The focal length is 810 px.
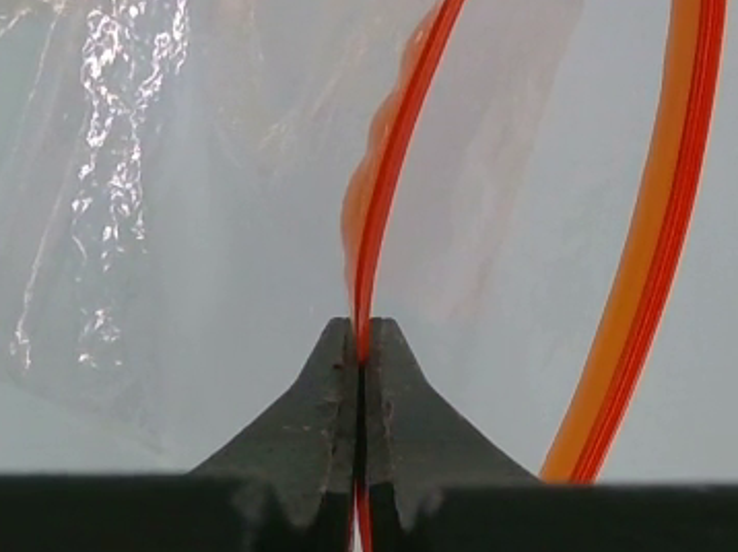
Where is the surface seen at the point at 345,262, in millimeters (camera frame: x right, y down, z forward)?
(-10, -6, 330)

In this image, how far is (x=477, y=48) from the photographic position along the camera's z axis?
0.346 m

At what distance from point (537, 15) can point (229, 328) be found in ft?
0.622

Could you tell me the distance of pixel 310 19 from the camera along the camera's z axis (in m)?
0.344

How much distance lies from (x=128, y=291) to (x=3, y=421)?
2.69 inches

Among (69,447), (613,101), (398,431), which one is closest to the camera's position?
(398,431)

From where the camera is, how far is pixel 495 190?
0.336 m

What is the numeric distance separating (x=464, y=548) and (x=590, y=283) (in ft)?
1.022

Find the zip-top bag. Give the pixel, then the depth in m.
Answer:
(283, 11), 0.344 m

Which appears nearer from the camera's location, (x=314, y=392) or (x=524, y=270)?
(x=314, y=392)

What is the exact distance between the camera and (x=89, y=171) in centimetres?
33.0

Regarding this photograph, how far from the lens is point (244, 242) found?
12.93 inches

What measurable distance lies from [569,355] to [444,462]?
255 millimetres

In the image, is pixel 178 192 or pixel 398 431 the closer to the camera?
pixel 398 431

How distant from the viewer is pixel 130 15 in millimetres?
339

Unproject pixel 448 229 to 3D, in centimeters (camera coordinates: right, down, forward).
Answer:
(3.3, -1.9, 33.3)

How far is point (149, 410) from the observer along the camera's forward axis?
0.316 meters

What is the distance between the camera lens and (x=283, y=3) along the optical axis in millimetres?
344
